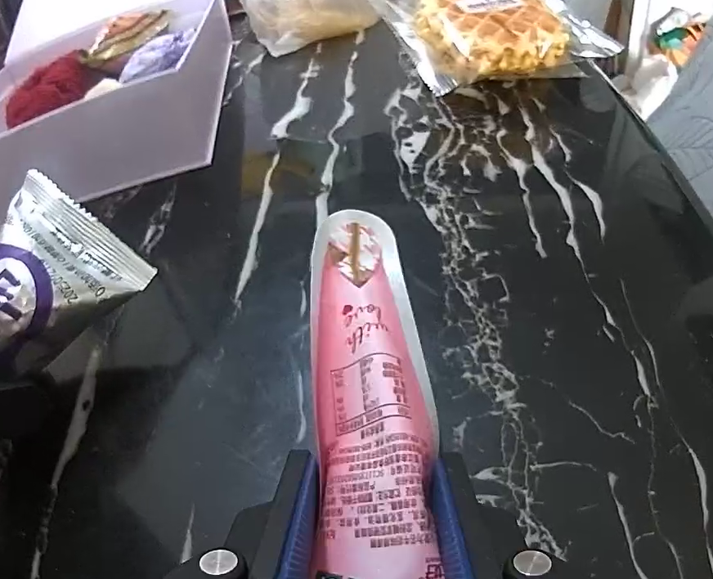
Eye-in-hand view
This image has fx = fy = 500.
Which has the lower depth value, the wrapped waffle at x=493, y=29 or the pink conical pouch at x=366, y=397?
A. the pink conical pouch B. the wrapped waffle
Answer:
A
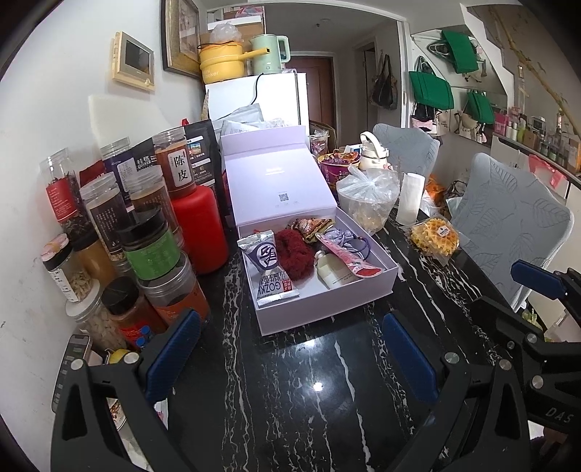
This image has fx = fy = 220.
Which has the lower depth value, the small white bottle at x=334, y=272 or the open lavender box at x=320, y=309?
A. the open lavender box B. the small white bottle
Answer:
A
